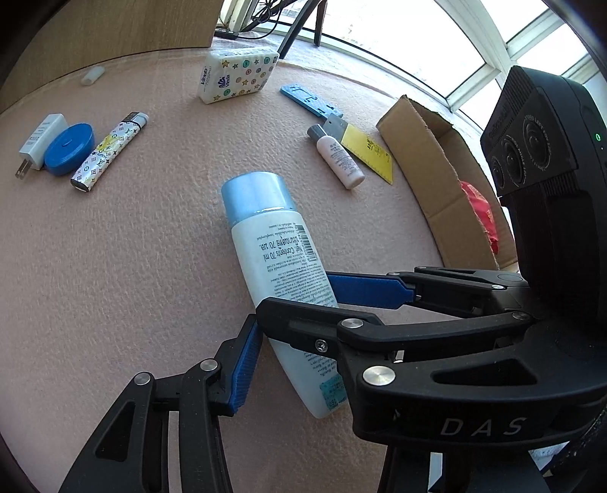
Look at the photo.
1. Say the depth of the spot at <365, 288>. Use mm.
130 millimetres.
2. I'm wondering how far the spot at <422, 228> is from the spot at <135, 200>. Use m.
0.269 metres.
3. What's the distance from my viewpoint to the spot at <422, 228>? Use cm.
23.6 centimetres.
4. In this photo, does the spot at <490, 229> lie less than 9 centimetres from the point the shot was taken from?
Nope.
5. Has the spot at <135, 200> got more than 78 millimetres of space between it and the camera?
Yep.
